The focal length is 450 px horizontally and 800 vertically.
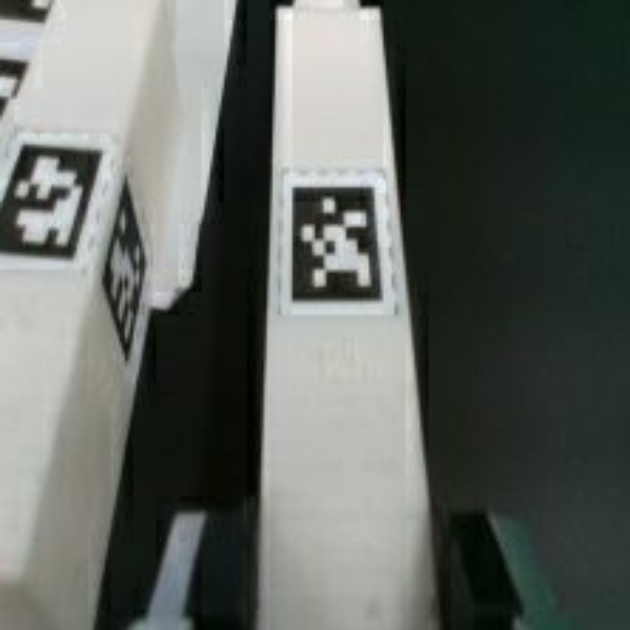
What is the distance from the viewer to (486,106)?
0.543 ft

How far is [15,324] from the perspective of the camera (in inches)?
3.45

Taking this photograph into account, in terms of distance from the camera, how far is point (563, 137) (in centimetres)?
16.1

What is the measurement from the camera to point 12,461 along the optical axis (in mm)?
78

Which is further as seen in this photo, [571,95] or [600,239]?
[571,95]

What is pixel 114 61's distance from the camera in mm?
118

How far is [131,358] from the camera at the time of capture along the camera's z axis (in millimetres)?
112

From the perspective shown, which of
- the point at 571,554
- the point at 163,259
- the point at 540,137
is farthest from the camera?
the point at 540,137

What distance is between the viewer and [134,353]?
0.114m

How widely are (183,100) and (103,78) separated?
46mm

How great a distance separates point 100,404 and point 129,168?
0.033 m

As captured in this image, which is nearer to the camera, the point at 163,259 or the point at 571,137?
the point at 163,259

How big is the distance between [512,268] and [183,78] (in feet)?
0.392

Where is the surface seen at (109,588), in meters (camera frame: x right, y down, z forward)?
(-0.046, 0.034, 0.101)

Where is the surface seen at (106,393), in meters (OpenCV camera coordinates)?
(-0.045, 0.010, 0.099)

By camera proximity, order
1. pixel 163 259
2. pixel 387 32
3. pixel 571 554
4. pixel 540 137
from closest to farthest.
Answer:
pixel 571 554
pixel 163 259
pixel 540 137
pixel 387 32

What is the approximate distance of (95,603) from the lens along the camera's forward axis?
0.095 metres

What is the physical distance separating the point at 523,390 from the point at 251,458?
0.243 feet

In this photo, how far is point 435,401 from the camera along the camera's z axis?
0.121 m

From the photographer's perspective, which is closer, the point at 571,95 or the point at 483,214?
the point at 483,214

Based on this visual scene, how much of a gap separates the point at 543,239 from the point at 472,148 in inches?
1.17

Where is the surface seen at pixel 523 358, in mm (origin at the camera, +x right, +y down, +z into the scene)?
(59, 7, 126)

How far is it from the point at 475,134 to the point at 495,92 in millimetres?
18
